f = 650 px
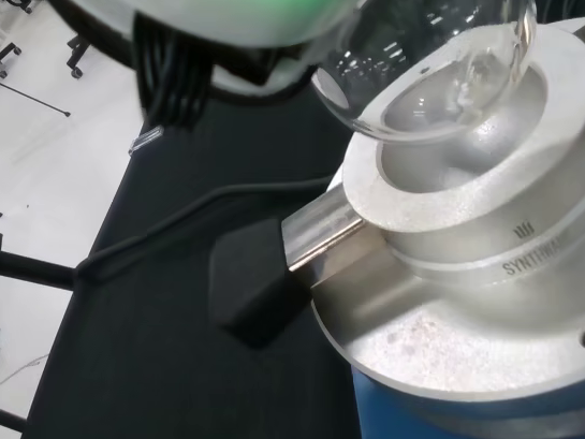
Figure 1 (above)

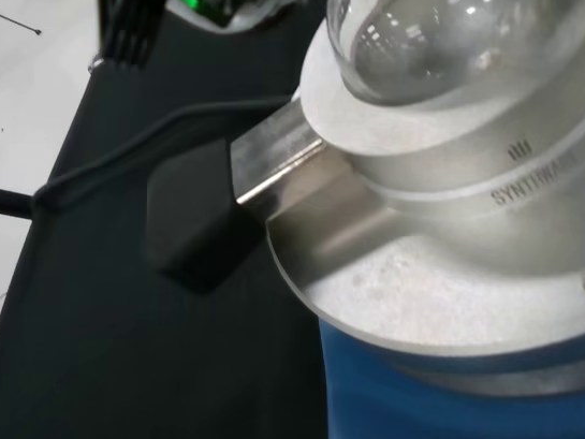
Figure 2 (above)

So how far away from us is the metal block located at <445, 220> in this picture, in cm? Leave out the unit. 16
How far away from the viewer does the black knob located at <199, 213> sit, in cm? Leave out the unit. 18
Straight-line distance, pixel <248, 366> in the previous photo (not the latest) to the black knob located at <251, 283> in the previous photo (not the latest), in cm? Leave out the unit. 17
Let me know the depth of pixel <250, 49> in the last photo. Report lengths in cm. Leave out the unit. 45
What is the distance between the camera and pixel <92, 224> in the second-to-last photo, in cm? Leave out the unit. 260
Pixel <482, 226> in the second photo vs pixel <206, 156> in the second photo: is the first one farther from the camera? no
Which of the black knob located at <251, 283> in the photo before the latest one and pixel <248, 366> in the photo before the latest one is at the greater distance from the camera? pixel <248, 366> in the photo before the latest one
